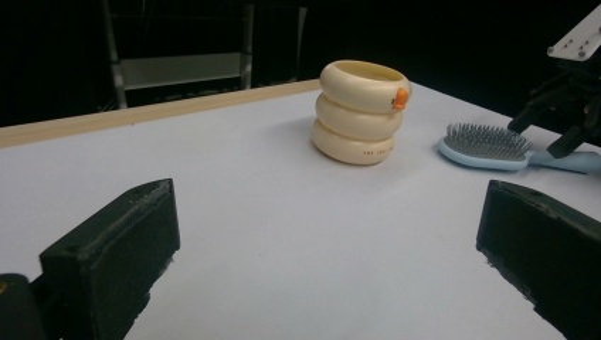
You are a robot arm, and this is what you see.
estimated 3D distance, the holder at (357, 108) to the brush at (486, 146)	212 millimeters
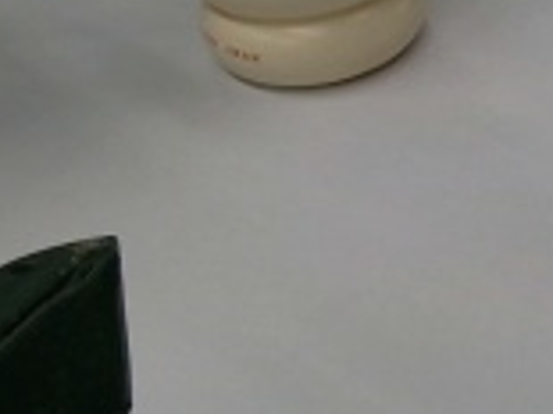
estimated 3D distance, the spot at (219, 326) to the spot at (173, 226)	55 millimeters
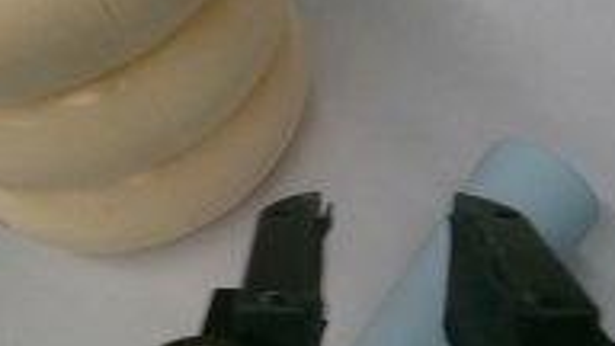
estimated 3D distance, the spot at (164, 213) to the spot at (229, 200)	17 millimeters
